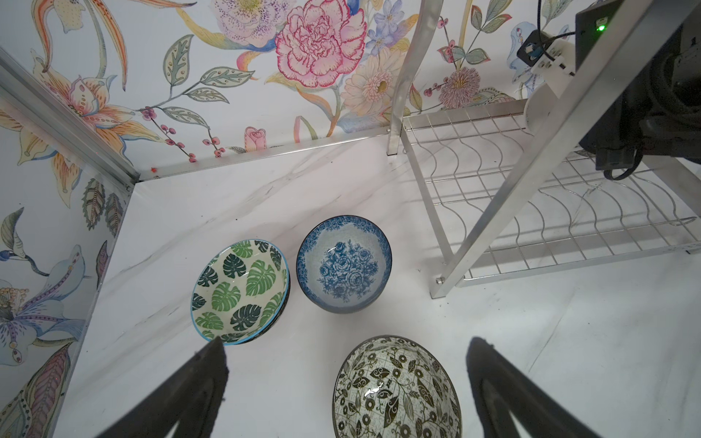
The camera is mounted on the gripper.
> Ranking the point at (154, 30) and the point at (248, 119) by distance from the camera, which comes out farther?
point at (248, 119)
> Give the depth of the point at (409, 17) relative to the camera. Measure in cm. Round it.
41
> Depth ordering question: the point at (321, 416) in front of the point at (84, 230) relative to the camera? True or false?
True
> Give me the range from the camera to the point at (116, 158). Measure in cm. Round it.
47
